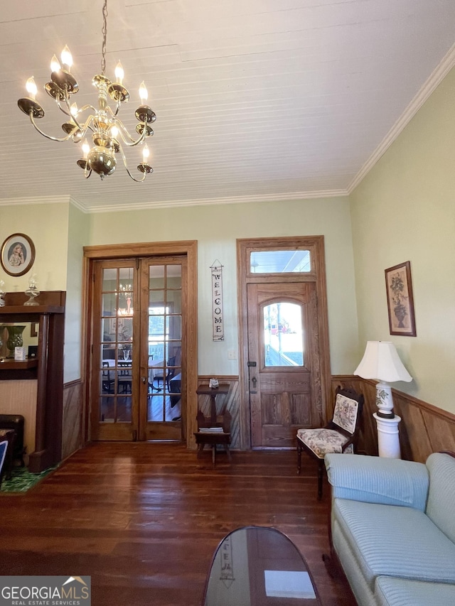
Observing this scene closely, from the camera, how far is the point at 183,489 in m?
2.50

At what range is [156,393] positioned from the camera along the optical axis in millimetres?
3574

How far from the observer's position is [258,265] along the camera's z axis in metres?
3.46

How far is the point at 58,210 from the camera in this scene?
3377 millimetres

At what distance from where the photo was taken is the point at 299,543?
185 cm

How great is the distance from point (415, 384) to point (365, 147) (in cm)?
227

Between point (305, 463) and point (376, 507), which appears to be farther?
point (305, 463)

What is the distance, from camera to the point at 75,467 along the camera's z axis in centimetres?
294

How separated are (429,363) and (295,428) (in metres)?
1.80

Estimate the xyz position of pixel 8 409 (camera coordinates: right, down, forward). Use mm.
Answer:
(-2550, 1240, 3025)

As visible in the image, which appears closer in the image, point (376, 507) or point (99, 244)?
point (376, 507)

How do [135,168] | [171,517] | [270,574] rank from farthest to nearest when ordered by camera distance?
[135,168] → [171,517] → [270,574]

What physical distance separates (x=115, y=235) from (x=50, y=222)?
2.55 feet

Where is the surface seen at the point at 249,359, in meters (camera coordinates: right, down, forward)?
(0.28, 0.72, 3.34)

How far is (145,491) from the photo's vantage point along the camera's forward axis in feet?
8.12

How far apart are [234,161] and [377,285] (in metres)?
2.01

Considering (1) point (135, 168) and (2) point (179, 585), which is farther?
(1) point (135, 168)

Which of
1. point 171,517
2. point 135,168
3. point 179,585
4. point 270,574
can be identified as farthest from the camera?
point 135,168

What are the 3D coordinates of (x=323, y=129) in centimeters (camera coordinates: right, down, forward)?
(86, -155, 232)

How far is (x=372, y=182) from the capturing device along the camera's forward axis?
2820 millimetres

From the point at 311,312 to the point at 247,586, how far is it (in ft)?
8.62

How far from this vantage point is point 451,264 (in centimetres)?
180

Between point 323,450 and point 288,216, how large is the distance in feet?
8.96
